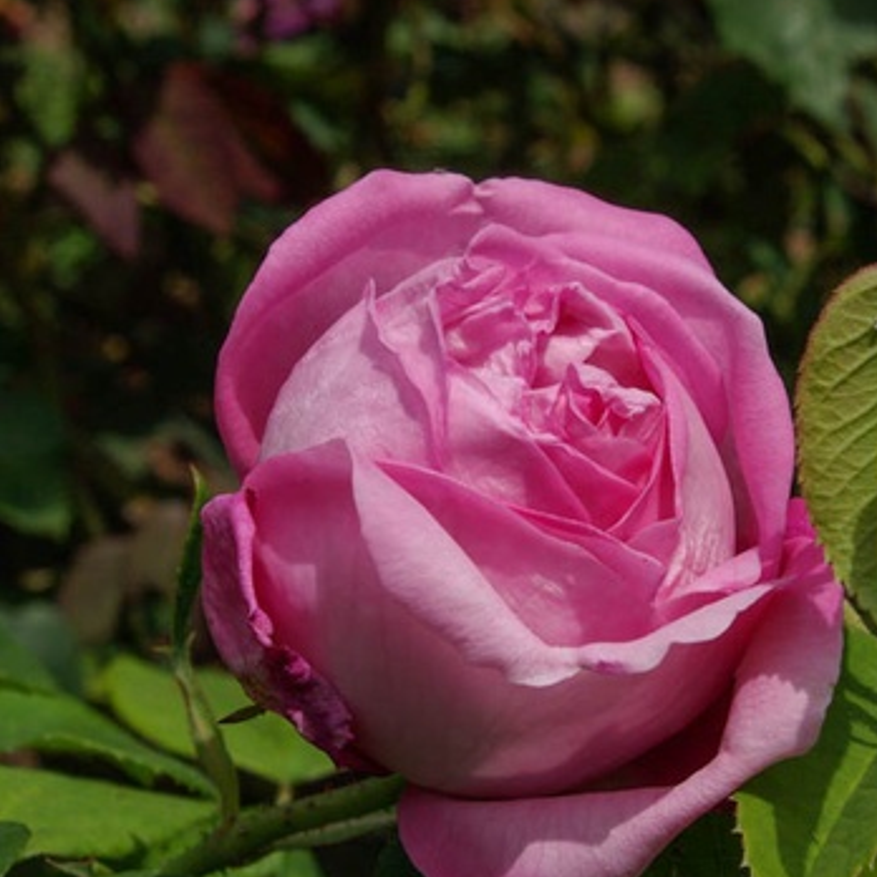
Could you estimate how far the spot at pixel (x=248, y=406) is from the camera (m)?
Close to 0.34 meters.
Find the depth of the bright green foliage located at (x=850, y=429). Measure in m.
It's 0.31 meters away.
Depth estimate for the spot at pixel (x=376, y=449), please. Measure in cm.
It's 31 centimeters away.
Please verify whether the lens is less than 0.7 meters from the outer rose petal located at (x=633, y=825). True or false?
true
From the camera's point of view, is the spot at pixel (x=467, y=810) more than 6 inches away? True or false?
true
